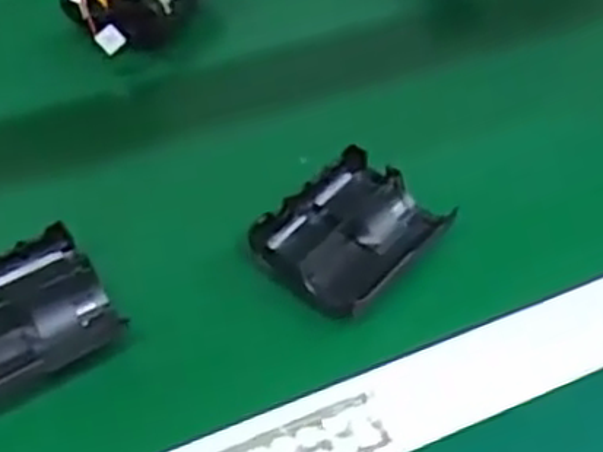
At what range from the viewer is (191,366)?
598 mm

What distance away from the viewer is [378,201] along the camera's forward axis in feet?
1.491

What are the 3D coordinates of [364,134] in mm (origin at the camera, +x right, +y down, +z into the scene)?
(41, -59, 609)

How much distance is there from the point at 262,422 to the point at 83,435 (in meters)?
0.211

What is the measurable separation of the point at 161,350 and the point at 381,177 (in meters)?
0.206

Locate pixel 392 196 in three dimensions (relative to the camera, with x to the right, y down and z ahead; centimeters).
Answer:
(4.4, -1.5, 45.7)

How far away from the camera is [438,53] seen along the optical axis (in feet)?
2.002

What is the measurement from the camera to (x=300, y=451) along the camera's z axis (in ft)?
1.262

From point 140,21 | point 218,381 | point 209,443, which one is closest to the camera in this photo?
point 209,443

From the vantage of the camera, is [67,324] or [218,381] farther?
[218,381]

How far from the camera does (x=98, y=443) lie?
22.56 inches

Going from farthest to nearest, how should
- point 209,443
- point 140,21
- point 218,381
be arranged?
point 218,381, point 140,21, point 209,443

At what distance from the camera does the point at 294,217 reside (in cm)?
45.2

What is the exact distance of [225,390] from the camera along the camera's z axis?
0.605 meters

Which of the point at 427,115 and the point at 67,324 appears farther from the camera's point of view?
the point at 427,115

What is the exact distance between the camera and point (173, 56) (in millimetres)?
569

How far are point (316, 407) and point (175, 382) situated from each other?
215mm

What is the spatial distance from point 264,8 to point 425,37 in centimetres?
17.8

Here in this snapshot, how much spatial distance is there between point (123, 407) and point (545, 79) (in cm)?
34.0

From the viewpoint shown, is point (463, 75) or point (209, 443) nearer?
point (209, 443)

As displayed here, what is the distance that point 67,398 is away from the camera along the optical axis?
22.41 inches

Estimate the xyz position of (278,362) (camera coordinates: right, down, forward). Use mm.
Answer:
(-15, 88, 609)

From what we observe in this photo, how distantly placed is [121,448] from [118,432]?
0.034ft
